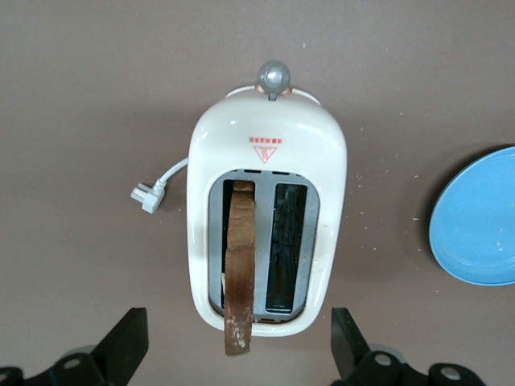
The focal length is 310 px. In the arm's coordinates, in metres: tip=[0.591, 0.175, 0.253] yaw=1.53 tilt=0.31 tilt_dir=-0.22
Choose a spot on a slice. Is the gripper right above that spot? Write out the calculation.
Slice: pixel (239, 265)
Where the gripper would land: (246, 275)
Gap right in the image ≈ -0.004 m
Gap up in the image ≈ 0.005 m
Image right, in the arm's axes = (cos(yaw), sin(yaw)) = (cos(1.53), sin(1.53)) = (0.041, 0.999)
Image up, in the arm's axes = (-sin(yaw), cos(yaw)) = (-0.999, 0.041)
Move = gap right * image right + gap up * image up = -0.004 * (0.041, 0.999) + 0.005 * (-0.999, 0.041) = (-0.005, -0.004) m
Target = tip + move = (0.591, 0.175) + (-0.005, -0.004) = (0.586, 0.171) m
Length of the move = sqrt((-0.005)^2 + (-0.004)^2) = 0.006 m
Lined up (within 0.02 m)? 0.006 < 0.02, so yes
